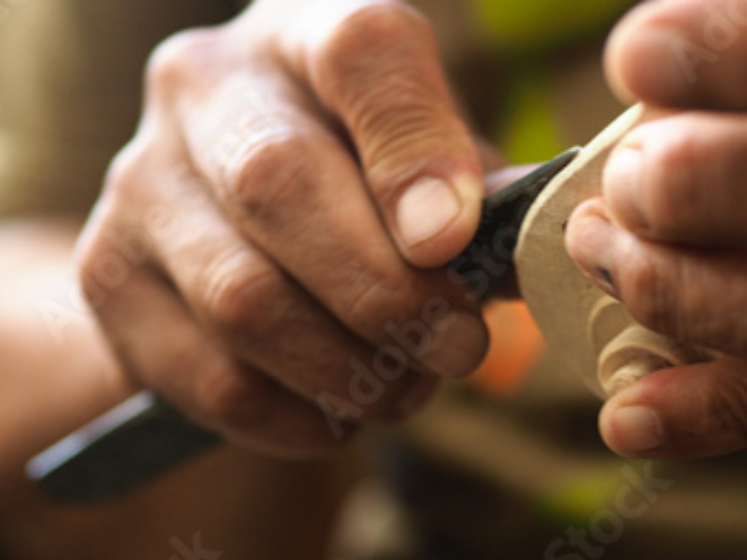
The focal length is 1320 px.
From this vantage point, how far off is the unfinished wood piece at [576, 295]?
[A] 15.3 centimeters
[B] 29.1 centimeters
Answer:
B
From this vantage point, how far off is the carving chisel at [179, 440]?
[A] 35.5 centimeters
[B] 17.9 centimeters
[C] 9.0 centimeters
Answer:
A
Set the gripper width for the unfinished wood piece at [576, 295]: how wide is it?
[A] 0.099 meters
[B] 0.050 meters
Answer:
B
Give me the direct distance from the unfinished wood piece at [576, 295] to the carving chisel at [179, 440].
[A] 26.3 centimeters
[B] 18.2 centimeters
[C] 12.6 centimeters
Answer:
C
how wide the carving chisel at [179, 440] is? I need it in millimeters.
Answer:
22 millimeters
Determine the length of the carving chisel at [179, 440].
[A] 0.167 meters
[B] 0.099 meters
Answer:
A
